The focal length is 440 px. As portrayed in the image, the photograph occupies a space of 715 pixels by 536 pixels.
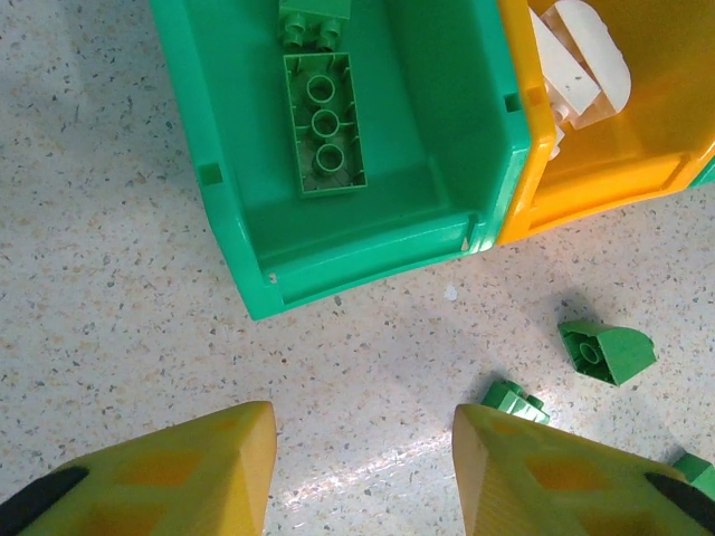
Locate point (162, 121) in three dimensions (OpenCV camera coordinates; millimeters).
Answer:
(-94, -71, 209)

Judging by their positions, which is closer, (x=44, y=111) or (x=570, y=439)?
(x=570, y=439)

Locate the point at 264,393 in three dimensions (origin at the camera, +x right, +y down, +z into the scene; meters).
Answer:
(-0.047, 0.064, 0.221)

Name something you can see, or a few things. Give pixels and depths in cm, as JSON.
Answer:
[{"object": "long green brick", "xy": [325, 125], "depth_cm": 20.7}, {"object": "orange-yellow bin", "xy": [592, 184], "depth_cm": 21.0}]

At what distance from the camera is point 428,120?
0.727 ft

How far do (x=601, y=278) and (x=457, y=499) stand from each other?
0.512ft

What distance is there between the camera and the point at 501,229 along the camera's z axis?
204mm

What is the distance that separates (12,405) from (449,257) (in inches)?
8.38

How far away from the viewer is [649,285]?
270 millimetres

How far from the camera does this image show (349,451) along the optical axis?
23.1 cm

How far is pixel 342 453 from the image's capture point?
230 millimetres

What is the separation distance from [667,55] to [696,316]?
16.4 cm

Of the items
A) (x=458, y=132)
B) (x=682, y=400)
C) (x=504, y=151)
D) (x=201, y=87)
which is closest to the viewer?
(x=201, y=87)

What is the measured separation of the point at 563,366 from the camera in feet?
0.845

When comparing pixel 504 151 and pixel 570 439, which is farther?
pixel 504 151

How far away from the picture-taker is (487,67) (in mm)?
162

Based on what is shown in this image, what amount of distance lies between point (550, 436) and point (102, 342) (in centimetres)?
20.2

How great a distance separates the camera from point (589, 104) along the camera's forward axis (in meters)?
0.218
